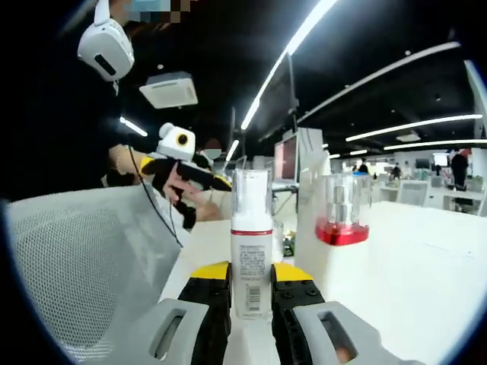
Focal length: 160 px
**the pump bottle at [251, 243] broader than 4.4 cm**
Nope.

**I need to know which is nearer the camera, the white tube at [310, 205] or the pump bottle at [251, 243]. Reply in plain English.**
The pump bottle is closer.

